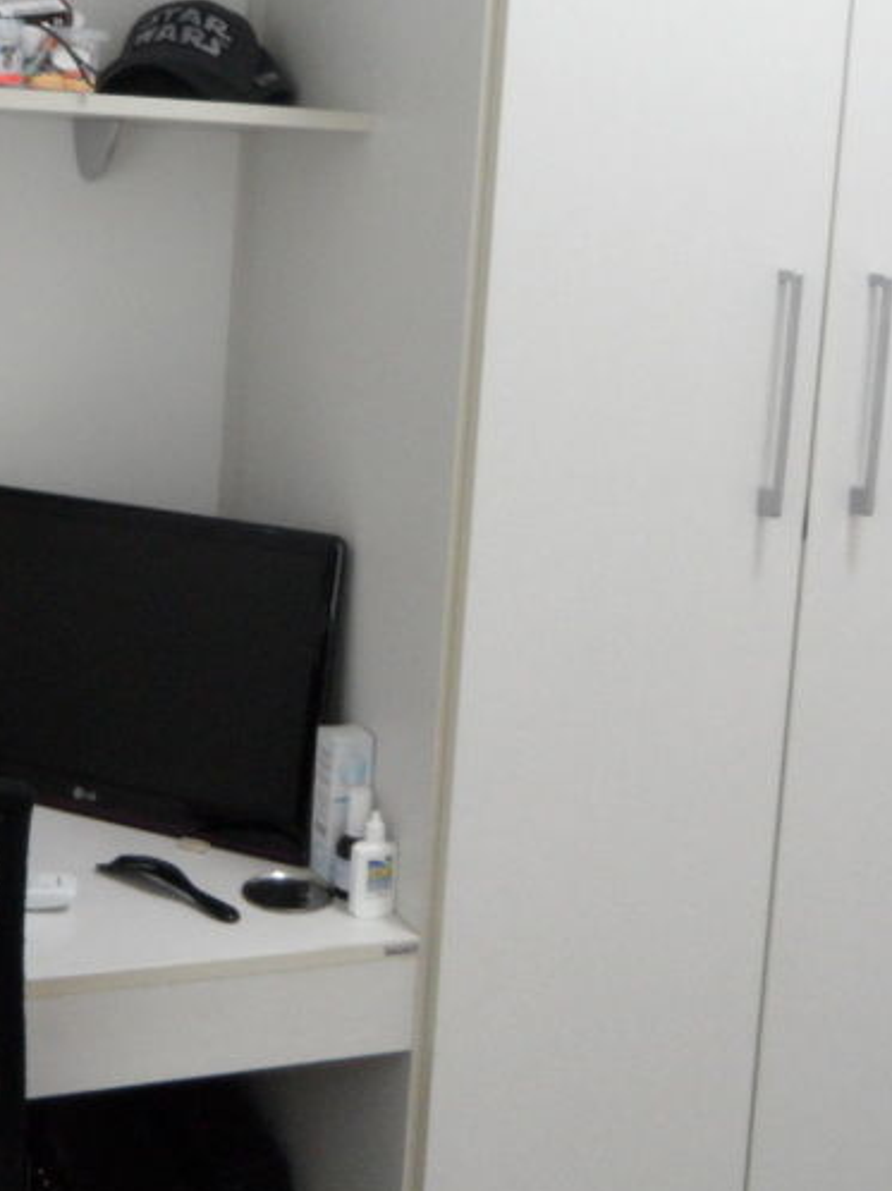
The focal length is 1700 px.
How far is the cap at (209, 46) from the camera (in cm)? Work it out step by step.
Endpoints: (99, 72), (296, 87)
Actual size ≈ 19.9 cm
Apparent size = √((296 − 99)² + (87 − 72)²) = 198 px
Depth = focal length × actual size ÷ apparent size = 1700 × 19.9 ÷ 198 = 170.9 cm
